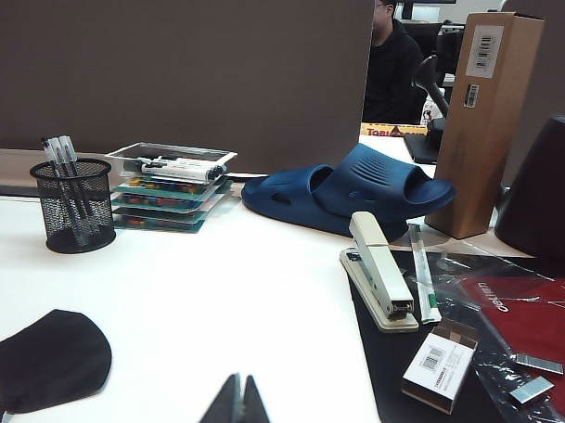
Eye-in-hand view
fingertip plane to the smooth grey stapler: 303 millimeters
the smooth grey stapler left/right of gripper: right
